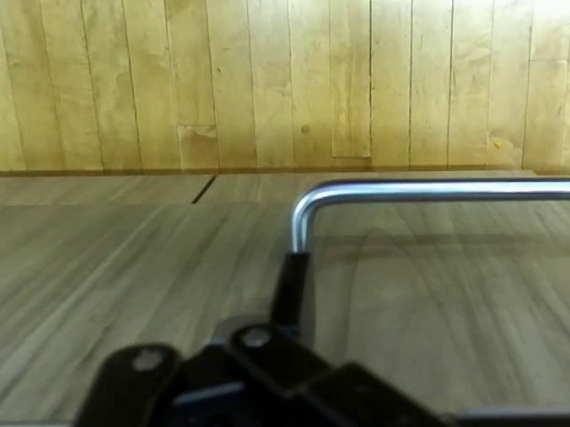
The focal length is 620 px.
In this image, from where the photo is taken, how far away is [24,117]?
0.961 meters

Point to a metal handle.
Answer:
(460, 191)

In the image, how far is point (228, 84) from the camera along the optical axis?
3.001 feet

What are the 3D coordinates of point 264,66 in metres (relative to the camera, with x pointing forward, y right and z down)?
(0.902, -0.028, -0.213)

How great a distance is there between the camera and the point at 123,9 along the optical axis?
0.898 meters

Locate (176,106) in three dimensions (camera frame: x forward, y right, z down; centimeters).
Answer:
(93.2, -15.7, -15.8)

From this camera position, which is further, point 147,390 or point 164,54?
point 164,54

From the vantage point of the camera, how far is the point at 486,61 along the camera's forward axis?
86.5 cm

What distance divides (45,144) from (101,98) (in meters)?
0.114

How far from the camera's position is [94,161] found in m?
0.971

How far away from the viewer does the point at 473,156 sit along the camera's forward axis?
2.980 feet

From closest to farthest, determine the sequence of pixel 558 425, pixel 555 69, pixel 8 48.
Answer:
pixel 558 425, pixel 555 69, pixel 8 48

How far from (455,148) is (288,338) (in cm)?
84.4

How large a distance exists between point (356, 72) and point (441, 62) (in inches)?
4.91

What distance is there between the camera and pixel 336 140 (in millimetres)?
923

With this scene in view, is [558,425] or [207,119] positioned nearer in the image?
[558,425]

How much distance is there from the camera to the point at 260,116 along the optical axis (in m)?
0.924

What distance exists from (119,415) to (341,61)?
2.746 ft
